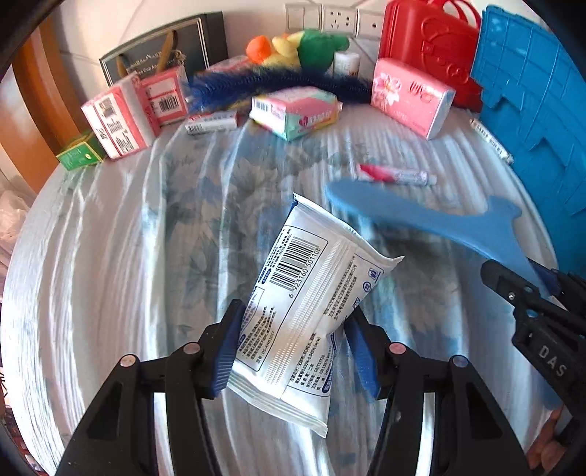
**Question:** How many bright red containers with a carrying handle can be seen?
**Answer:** One

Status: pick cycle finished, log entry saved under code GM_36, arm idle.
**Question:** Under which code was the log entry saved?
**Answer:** GM_36

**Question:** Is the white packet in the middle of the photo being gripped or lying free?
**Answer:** It is being gripped between two black fingers.

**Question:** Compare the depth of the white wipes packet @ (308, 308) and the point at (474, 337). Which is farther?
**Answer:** the point at (474, 337)

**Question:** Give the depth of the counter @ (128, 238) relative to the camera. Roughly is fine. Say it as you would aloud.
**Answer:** eighteen centimetres

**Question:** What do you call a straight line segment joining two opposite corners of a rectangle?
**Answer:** It is called a diagonal.

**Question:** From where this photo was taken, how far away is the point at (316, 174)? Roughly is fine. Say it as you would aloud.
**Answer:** twenty-one centimetres

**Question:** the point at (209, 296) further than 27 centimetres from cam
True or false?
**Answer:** false

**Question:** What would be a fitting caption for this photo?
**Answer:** Black gripper holding a white packet

